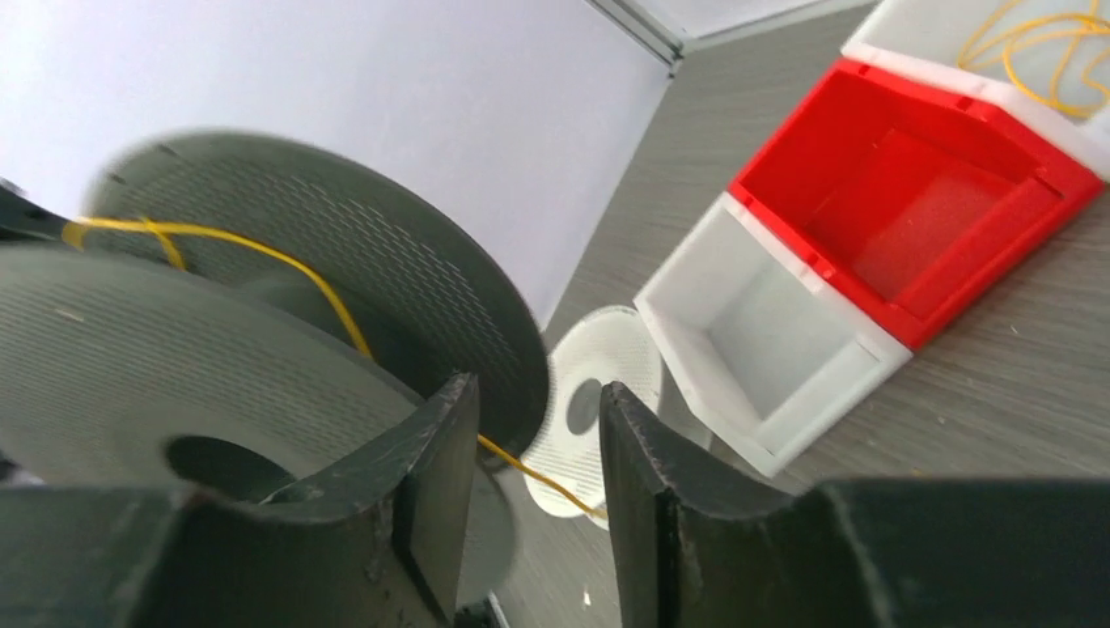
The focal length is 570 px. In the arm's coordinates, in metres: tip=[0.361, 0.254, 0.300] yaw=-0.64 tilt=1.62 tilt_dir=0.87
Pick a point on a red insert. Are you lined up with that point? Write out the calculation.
Red insert: pixel (903, 183)
Where the gripper would land if lowered vertically: (999, 607)
Error right in the image ≈ 0.081 m (as if seen from straight overhead; perspective puts the point's pixel left of the landing spot)
Error up in the image ≈ 0.265 m
Image right, in the arm's axes = (cos(yaw), sin(yaw)) = (cos(-0.64), sin(-0.64)) = (0.802, -0.597)
Image up, in the arm's axes = (-sin(yaw), cos(yaw)) = (0.597, 0.802)
Move = error right × image right + error up × image up = 0.081 × (0.802, -0.597) + 0.265 × (0.597, 0.802) = (0.223, 0.164) m
Goal = tip + move = (0.361, 0.254) + (0.223, 0.164) = (0.584, 0.418) m
Length of the move = √(0.223² + 0.164²) = 0.277 m
Lined up (within 0.02 m)? 0.277 ≥ 0.02, so no
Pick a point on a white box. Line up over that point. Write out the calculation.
White box: pixel (776, 352)
Where the gripper would land if lowered vertically: (999, 607)
Error right in the image ≈ -0.057 m
Error up in the image ≈ 0.202 m
Image right, in the arm's axes = (cos(yaw), sin(yaw)) = (cos(-0.64), sin(-0.64)) = (0.802, -0.597)
Image up, in the arm's axes = (-sin(yaw), cos(yaw)) = (0.597, 0.802)
Move = error right × image right + error up × image up = -0.057 × (0.802, -0.597) + 0.202 × (0.597, 0.802) = (0.075, 0.196) m
Goal = tip + move = (0.361, 0.254) + (0.075, 0.196) = (0.436, 0.450) m
Length of the move = √(0.075² + 0.196²) = 0.210 m
Lined up before moving (within 0.02 m)? 0.210 ≥ 0.02, so no
